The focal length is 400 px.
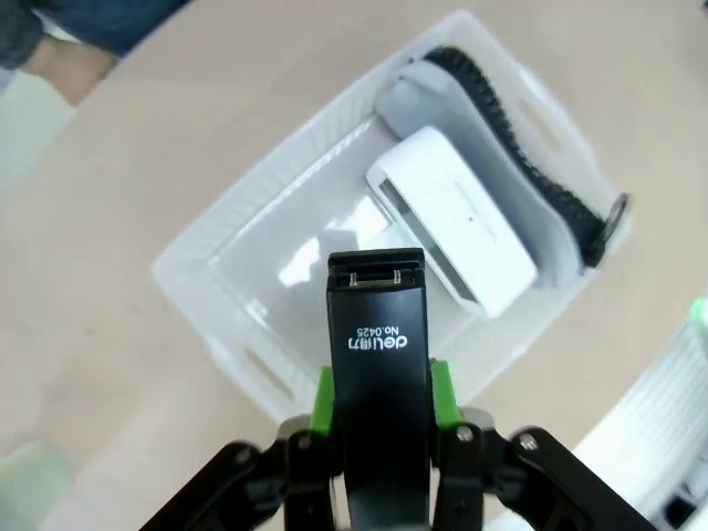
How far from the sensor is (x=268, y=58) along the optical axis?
307mm

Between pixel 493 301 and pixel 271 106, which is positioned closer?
pixel 493 301

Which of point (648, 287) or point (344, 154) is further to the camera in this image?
point (648, 287)

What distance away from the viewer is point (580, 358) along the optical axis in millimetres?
349

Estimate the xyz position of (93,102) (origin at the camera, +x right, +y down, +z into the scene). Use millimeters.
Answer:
(-245, -160, 296)

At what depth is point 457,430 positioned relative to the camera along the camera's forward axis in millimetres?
104

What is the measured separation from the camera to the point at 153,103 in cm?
30.2

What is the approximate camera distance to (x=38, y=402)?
31.2 centimetres

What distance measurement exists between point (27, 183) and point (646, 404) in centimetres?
90.5

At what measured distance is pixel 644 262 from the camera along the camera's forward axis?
0.35m

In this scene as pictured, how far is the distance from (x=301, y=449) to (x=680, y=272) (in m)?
0.47

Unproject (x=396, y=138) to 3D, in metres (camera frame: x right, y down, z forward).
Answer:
(0.035, -0.110, 0.318)

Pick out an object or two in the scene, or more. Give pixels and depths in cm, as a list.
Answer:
- black stapler [378, 333]: 11.4 cm

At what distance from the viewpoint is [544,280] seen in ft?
0.87

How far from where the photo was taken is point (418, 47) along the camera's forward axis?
0.806 feet

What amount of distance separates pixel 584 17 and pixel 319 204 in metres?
0.36

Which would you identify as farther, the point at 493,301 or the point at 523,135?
the point at 523,135

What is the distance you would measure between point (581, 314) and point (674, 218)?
0.569ft
